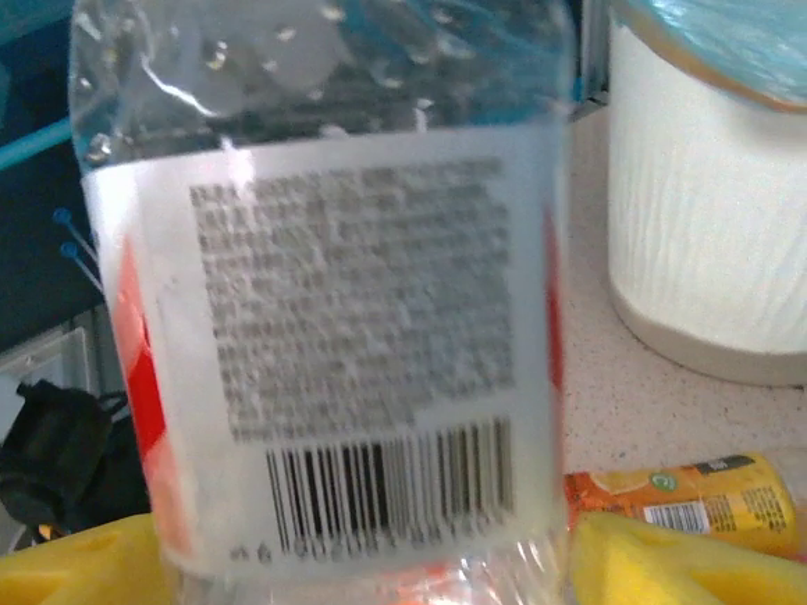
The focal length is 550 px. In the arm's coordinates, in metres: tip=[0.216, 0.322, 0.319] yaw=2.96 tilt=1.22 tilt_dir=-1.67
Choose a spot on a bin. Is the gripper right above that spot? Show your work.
Bin: pixel (710, 209)
Where the gripper would land: (371, 541)
Offset right in the image ≈ 0.178 m
Offset up in the image ≈ 0.238 m
Image right, in the arm's axes = (cos(yaw), sin(yaw)) = (cos(2.96), sin(2.96)) = (-0.984, 0.181)
Image up, in the arm's axes = (-sin(yaw), cos(yaw)) = (-0.181, -0.984)
Move = offset right * image right + offset up * image up = 0.178 * (-0.984, 0.181) + 0.238 * (-0.181, -0.984) = (-0.218, -0.202) m
New position = tip + move = (0.216, 0.322) + (-0.218, -0.202) = (-0.002, 0.120) m
Distance to move = sqrt((-0.218)^2 + (-0.202)^2) = 0.297 m
Lined up (within 0.02 m)? 0.297 >= 0.02, so no
